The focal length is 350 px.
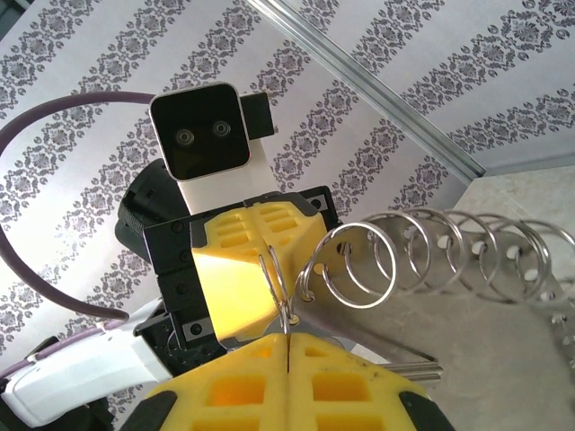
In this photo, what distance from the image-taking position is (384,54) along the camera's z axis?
0.667 metres

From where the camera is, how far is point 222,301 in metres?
0.118

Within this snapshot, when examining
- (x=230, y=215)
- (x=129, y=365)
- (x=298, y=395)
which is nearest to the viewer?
(x=298, y=395)

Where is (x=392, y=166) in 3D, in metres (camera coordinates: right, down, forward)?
(0.235, -0.119, 0.796)

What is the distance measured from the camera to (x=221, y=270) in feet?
0.383

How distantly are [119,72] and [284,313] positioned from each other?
2.549 ft

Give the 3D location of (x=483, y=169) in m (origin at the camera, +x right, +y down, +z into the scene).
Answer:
(0.437, -0.112, 0.783)

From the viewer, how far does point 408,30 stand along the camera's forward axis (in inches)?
22.63

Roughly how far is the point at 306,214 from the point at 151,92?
70.8 cm

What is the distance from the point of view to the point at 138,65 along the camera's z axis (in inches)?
28.49

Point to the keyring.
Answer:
(431,278)

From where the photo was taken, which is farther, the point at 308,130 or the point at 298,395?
the point at 308,130

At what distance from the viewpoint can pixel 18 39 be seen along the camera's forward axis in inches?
27.21

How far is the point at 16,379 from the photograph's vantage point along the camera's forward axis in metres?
0.332

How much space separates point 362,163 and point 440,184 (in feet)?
0.628

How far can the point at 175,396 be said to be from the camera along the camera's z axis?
0.062m

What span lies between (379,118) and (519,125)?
27.9 cm

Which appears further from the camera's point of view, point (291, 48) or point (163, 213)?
point (291, 48)
